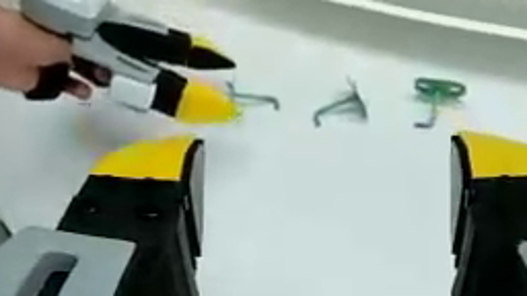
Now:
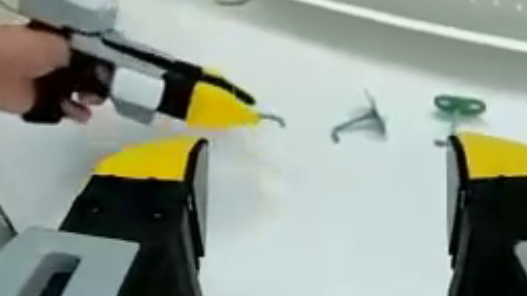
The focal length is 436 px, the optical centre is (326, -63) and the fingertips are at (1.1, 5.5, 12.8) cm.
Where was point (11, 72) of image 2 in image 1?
[16, 57]
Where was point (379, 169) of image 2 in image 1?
[363, 153]
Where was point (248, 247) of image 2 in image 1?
[235, 228]
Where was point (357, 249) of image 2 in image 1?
[343, 231]
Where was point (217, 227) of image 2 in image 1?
[212, 225]
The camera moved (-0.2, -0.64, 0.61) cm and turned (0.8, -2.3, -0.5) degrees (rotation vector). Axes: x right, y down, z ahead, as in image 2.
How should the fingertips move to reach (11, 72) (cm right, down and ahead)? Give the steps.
Same point in image 1: (16, 57)
Lens distortion: too large to triangulate
Depth ~ 22.7 cm
Right of the camera ~ -21.2 cm
Down from the camera ~ 9.1 cm
Offset = (right, down, depth) - fingertips = (-21.2, 9.1, 22.7) - (1.1, 5.5, 12.8) = (-22.3, 3.6, 9.9) cm
Is that point where the fingertips would close? no
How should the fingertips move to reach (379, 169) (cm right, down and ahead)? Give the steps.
Same point in image 1: (363, 153)
Lens distortion: too large to triangulate
Depth ~ 28.7 cm
Right of the camera ~ 3.9 cm
Down from the camera ~ 17.1 cm
Offset = (right, down, depth) - fingertips = (3.9, 17.1, 28.7) - (1.1, 5.5, 12.8) = (2.8, 11.6, 15.9) cm
Is that point where the fingertips would close? no
